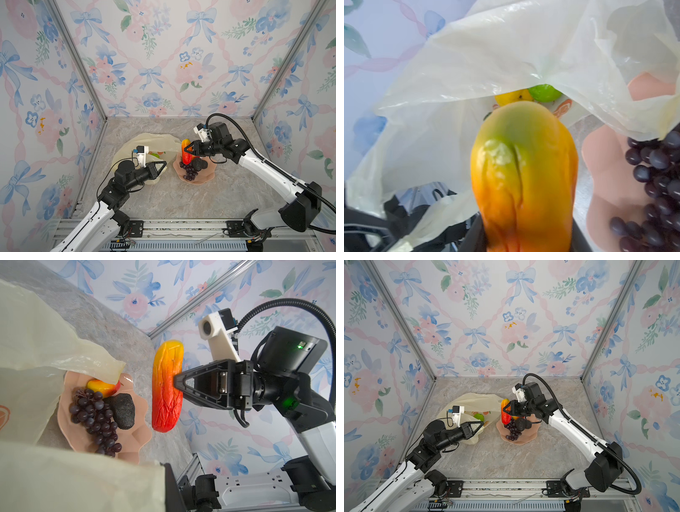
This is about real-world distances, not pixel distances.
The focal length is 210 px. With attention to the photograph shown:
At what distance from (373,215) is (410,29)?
0.543 metres

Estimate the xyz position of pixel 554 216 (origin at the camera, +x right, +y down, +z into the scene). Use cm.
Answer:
(1.5, 2.9, 7.2)

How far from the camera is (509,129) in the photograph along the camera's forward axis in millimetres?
75

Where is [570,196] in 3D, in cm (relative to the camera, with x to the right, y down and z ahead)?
(2.2, 2.4, 7.6)

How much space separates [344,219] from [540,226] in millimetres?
177

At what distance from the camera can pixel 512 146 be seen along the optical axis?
0.239 ft

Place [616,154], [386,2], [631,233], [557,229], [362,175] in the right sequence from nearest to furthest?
[557,229] < [362,175] < [631,233] < [616,154] < [386,2]

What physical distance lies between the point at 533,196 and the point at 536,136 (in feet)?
0.062

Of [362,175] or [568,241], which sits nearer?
[568,241]

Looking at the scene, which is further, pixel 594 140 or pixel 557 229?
pixel 594 140

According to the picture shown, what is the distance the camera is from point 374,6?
0.512 m

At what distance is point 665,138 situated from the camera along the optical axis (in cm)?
19.4

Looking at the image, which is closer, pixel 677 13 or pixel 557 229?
pixel 557 229

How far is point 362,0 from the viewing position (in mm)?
493

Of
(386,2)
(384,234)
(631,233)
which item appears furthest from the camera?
(386,2)

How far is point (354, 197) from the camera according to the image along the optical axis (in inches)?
7.36

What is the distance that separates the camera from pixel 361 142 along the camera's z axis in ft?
1.996

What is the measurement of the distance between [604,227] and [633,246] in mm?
32

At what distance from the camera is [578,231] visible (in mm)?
77

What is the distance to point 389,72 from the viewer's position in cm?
58.5

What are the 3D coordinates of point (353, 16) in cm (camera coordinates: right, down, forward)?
(-37.4, -24.6, 49.2)

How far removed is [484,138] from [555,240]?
0.041 meters

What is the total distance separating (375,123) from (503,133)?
658 mm
